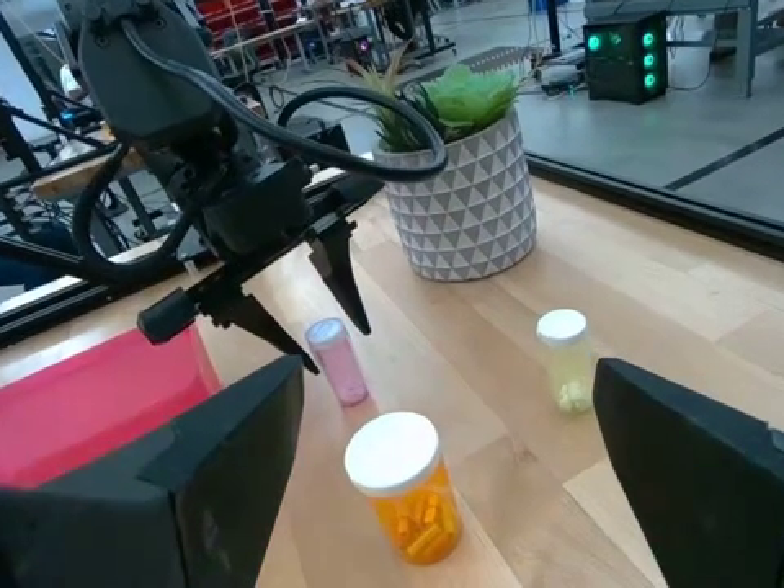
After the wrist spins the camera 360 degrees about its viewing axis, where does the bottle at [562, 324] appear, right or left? Right
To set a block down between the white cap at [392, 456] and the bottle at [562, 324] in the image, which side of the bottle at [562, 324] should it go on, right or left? Left
